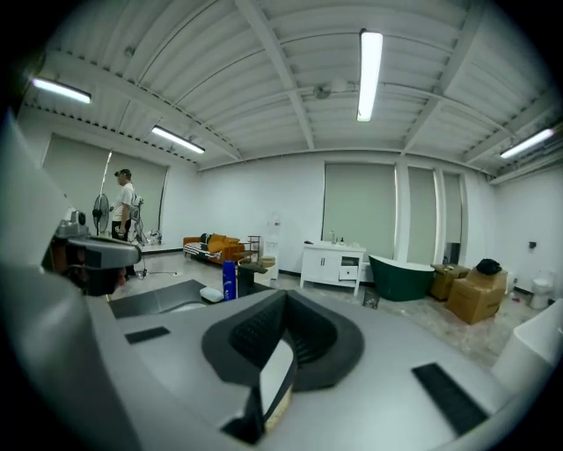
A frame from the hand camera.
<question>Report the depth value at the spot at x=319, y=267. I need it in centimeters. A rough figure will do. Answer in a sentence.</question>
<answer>From the viewpoint of this photo, the spot at x=319, y=267 is 215 centimeters away.</answer>
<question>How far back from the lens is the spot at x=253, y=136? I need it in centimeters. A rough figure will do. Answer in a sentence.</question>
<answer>In camera coordinates, the spot at x=253, y=136 has a depth of 257 centimeters.</answer>
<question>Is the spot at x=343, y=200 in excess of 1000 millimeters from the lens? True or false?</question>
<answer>True.</answer>
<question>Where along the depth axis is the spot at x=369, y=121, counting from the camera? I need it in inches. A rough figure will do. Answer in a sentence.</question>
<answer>The spot at x=369, y=121 lies at roughly 68 inches from the camera.</answer>
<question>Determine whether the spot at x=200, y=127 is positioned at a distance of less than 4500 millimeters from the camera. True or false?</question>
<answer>True.</answer>
